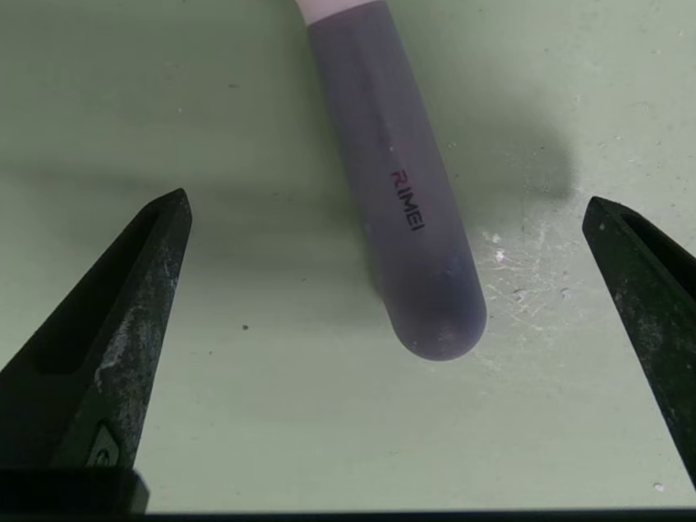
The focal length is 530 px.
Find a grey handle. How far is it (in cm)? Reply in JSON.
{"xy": [396, 171], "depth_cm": 11.3}
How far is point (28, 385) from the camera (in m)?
0.070
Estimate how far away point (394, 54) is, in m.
0.110
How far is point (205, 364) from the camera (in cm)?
15.0
